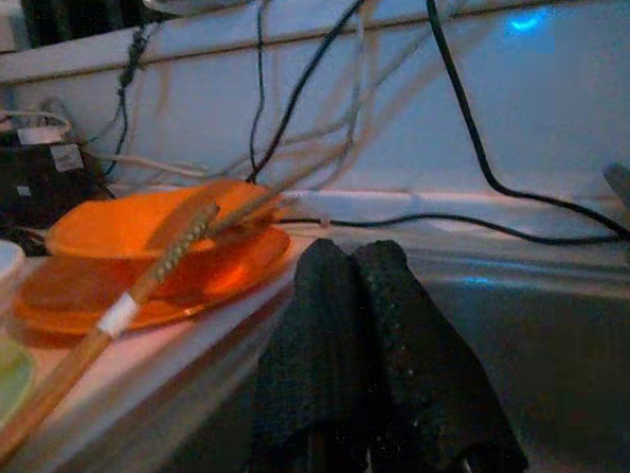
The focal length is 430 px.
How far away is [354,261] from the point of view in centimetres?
9.1

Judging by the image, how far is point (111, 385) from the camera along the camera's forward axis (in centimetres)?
24.6

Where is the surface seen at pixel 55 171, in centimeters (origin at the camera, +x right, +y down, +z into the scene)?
(-35.3, -8.9, 57.5)

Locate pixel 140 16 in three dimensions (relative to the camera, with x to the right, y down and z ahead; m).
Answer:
(-0.244, -0.307, 0.588)

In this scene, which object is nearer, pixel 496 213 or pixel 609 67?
pixel 609 67

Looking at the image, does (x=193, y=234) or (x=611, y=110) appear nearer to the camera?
(x=193, y=234)

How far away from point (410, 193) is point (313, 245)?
0.36 meters

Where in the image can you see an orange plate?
(93, 282)

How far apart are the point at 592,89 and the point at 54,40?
2.393 ft

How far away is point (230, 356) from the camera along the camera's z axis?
26.5cm

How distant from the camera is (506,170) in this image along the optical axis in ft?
1.25

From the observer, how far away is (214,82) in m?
0.49

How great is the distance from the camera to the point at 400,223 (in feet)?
1.44

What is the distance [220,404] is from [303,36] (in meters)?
0.35

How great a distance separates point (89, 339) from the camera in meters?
0.21

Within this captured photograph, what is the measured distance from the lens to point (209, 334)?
0.29 metres

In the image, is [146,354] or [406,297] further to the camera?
[146,354]

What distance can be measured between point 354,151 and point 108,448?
0.34m

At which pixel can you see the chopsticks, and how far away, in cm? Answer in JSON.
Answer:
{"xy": [118, 316], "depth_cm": 22.5}
